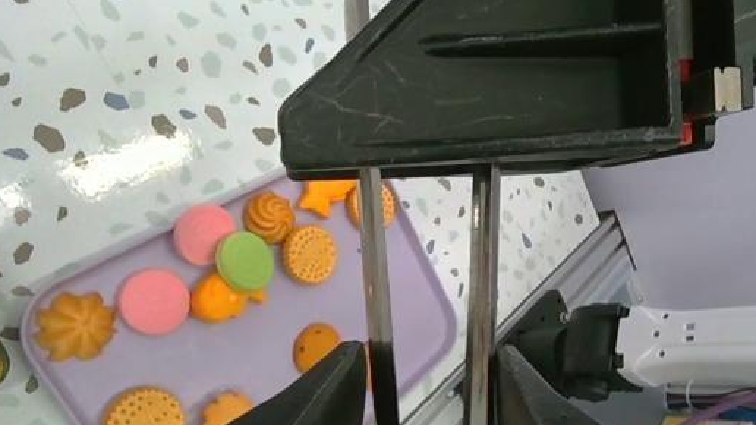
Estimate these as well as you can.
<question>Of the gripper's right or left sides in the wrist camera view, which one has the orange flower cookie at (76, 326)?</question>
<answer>Left.</answer>
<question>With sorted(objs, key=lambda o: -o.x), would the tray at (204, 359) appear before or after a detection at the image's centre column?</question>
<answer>After.</answer>
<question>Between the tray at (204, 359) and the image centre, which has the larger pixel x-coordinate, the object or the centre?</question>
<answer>The centre.</answer>
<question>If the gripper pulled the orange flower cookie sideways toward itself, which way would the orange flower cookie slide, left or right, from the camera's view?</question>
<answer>Right.</answer>
